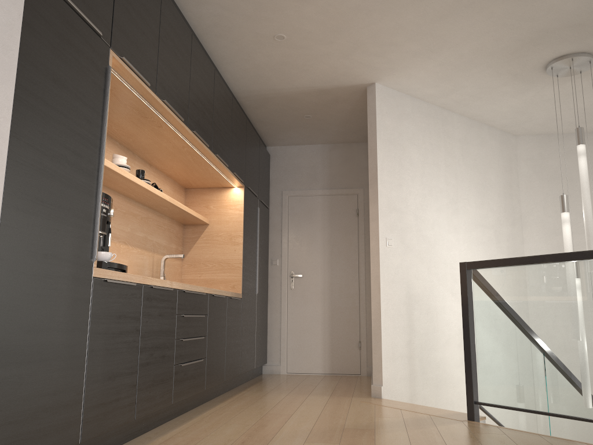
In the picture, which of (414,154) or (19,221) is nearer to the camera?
(19,221)

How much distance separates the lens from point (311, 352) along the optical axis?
581 cm

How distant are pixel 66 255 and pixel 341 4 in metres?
2.44

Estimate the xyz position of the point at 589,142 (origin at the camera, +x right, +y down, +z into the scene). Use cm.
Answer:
(330, -90, 577)

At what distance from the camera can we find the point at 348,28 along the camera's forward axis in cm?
373

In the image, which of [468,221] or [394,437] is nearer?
[394,437]

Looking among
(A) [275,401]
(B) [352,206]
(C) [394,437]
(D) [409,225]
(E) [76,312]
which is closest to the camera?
(E) [76,312]

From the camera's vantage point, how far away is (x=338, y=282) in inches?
232

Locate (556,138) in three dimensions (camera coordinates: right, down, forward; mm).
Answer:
(2955, -950, 5830)

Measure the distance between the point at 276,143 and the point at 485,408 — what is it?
3883 millimetres

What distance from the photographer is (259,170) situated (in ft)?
18.6

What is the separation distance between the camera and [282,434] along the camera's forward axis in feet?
9.27

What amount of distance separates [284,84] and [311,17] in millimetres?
1080

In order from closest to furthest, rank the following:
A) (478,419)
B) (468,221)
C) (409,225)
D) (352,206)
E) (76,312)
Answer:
1. (76,312)
2. (478,419)
3. (409,225)
4. (468,221)
5. (352,206)

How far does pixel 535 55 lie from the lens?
4103 millimetres

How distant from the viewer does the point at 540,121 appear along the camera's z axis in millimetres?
5485

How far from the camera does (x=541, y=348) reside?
2.95 m

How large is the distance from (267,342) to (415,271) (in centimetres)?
215

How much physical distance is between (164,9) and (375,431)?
9.14 feet

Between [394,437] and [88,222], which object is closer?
[88,222]

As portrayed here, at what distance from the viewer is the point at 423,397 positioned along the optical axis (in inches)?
172

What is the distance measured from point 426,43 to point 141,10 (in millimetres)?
2171

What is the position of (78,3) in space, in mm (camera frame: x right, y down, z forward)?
(-931, -936, 2192)
